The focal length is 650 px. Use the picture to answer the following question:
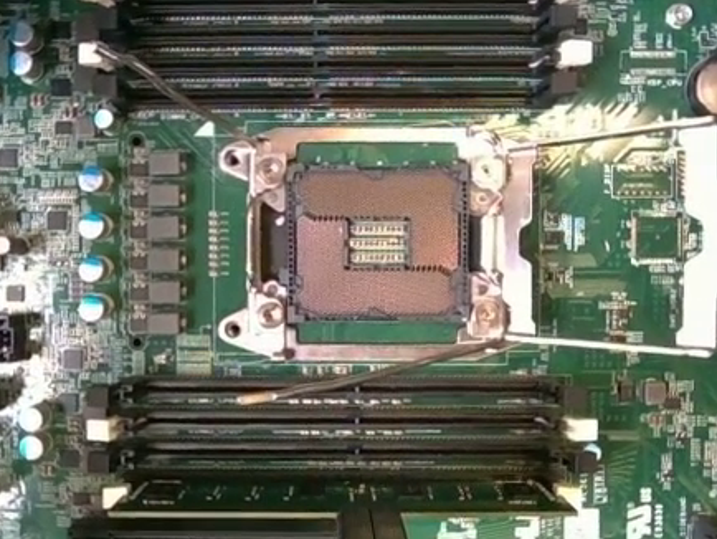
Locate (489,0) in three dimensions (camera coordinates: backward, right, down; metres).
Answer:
(-0.214, 0.042, -0.087)

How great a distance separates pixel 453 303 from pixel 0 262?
0.493 ft

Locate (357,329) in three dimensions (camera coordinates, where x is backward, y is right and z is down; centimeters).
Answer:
(-21.4, 0.0, 2.0)

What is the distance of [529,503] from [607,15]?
0.158 meters

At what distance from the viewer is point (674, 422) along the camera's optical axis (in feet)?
0.721

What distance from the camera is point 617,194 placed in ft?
0.720

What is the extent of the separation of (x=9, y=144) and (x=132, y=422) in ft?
0.332

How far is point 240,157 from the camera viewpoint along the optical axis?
0.215 m

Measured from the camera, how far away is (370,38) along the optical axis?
0.695 ft

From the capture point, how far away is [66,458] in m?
0.211

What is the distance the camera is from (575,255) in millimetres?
219

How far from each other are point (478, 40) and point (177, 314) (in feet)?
0.430

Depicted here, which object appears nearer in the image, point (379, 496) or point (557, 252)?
point (379, 496)

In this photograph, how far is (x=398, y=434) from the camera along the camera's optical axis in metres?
0.215

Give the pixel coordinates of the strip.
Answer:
(339, 498)

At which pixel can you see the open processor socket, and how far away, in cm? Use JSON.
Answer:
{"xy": [364, 242], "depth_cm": 21.4}

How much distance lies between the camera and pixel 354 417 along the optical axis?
0.212 meters
